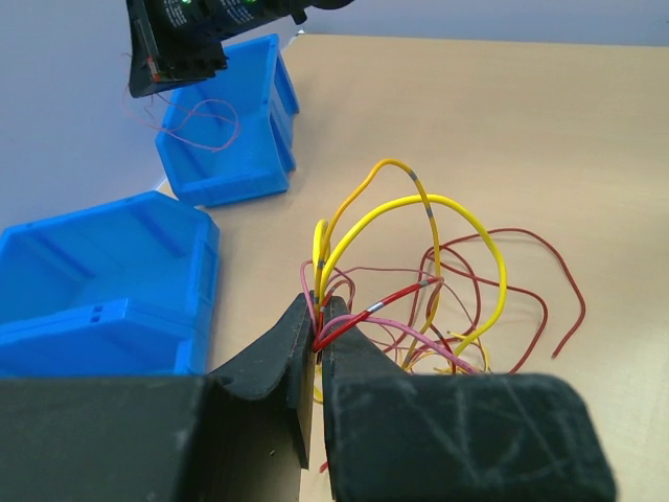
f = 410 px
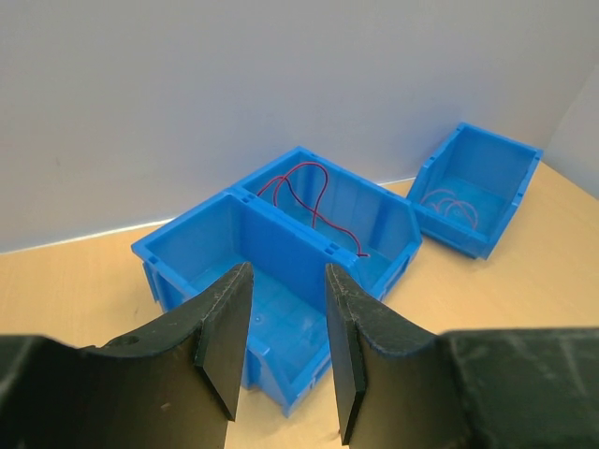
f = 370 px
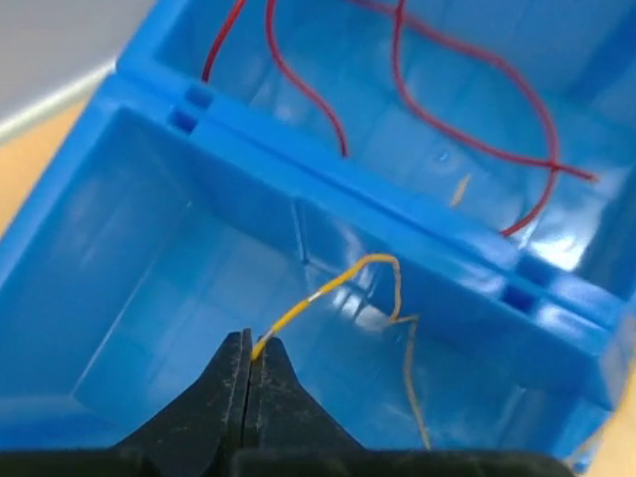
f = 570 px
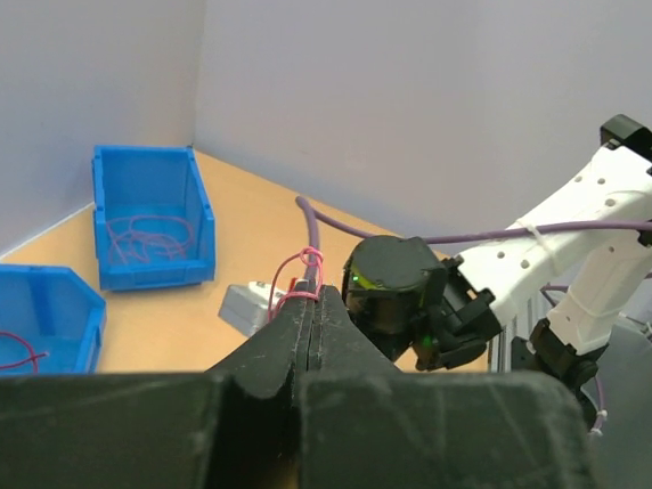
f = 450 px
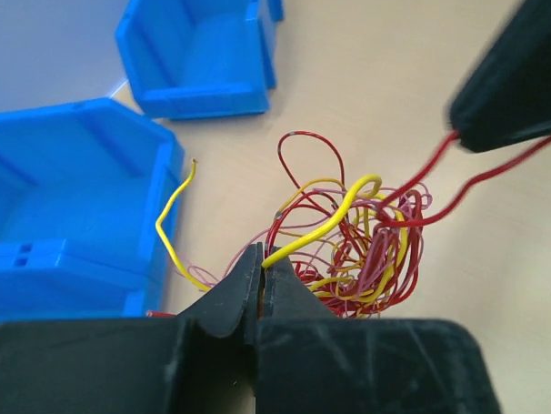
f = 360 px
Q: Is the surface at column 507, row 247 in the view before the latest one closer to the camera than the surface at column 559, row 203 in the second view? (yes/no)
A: yes
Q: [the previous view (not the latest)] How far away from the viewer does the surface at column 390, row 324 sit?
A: approx. 0.336m
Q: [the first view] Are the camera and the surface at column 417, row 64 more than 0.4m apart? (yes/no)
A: yes
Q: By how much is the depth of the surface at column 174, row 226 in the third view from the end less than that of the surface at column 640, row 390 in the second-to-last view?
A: 0.461m
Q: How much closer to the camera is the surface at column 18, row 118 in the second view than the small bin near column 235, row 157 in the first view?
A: 0.204m
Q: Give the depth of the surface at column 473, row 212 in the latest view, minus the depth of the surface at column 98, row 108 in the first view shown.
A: -0.219m
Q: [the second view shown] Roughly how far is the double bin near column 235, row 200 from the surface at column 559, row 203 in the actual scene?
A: approx. 0.649m
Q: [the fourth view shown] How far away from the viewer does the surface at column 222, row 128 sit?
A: approx. 0.976m
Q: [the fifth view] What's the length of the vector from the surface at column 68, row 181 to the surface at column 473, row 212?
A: approx. 0.438m
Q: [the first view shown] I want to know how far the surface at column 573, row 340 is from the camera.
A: approx. 0.364m
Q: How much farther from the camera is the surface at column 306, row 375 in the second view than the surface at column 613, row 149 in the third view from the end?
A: 0.056m
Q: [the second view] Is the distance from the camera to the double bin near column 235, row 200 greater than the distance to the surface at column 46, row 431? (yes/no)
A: yes
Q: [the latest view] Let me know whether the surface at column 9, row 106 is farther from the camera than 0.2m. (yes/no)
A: yes
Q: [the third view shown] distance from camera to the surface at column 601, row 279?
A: approx. 0.284m
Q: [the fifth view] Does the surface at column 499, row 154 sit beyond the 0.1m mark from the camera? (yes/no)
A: yes
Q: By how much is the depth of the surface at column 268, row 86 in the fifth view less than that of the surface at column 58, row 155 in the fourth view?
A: 0.226m
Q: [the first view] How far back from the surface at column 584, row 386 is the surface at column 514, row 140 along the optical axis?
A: approx. 0.175m
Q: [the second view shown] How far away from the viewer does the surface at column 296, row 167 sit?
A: approx. 0.561m
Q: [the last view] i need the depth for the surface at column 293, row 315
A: approx. 0.077m
